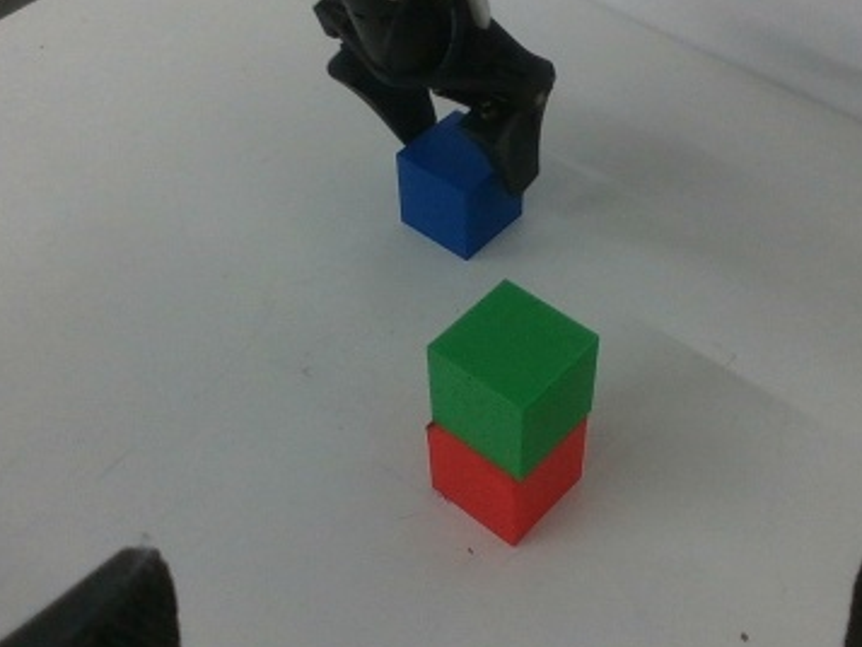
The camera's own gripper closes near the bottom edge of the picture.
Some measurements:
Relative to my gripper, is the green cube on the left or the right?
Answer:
right
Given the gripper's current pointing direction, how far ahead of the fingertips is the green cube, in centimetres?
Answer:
29.8 centimetres
